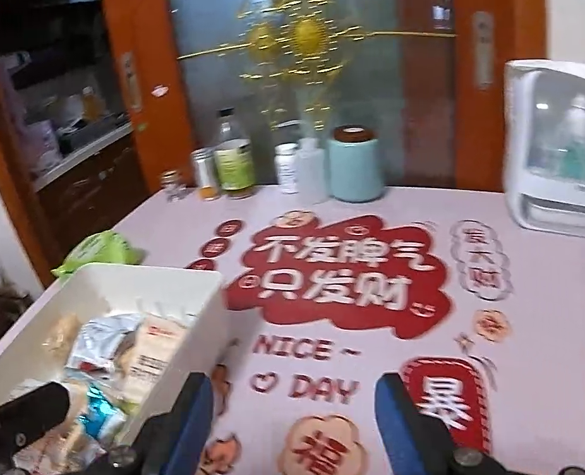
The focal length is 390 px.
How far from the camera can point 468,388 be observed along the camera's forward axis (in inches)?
14.05

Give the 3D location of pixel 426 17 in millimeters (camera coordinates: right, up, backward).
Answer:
(261, 446, -648)

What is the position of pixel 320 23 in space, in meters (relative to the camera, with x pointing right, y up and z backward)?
(0.056, 0.440, -0.703)

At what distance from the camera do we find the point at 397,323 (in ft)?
1.50

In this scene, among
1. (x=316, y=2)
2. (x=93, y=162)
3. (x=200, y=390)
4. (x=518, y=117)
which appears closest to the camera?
(x=200, y=390)

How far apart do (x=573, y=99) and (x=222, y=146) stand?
68.8 cm

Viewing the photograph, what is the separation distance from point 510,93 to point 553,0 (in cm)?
23.8

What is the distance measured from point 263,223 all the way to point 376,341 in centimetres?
36.0

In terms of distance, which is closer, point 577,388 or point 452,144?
point 577,388

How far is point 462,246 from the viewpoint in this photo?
0.58 meters

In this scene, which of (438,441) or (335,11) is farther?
(335,11)

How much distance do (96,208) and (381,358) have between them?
63.44 inches

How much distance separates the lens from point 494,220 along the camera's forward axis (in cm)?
64.2

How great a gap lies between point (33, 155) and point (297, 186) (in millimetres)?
1192

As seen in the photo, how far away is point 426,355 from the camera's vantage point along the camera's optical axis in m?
0.41

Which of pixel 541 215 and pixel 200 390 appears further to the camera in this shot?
pixel 541 215

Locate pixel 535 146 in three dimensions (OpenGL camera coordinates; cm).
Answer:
(39.7, 16.0, -53.5)

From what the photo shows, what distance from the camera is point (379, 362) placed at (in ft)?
1.34

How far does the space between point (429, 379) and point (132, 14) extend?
94.5 centimetres

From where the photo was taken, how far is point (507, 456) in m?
0.28

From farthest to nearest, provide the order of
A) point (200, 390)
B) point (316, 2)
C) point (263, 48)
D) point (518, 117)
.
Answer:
point (263, 48), point (316, 2), point (518, 117), point (200, 390)

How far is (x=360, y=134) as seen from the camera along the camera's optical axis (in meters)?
0.71

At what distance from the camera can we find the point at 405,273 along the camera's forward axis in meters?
0.54
